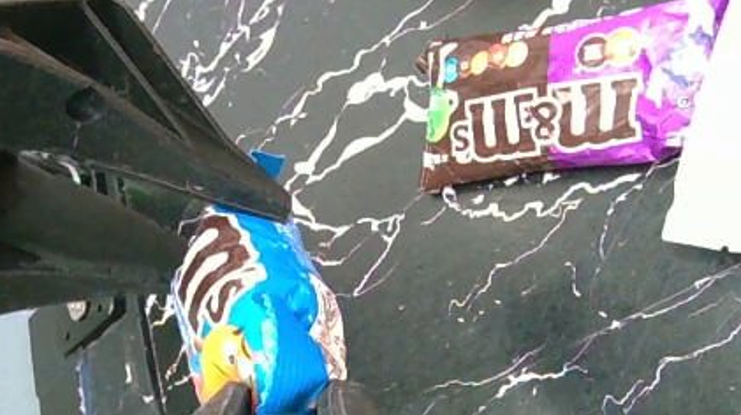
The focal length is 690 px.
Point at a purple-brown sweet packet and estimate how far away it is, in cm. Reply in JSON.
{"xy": [597, 92], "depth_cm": 23.0}
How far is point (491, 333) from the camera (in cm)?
26.2
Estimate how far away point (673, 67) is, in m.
0.21
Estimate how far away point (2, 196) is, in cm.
18.7
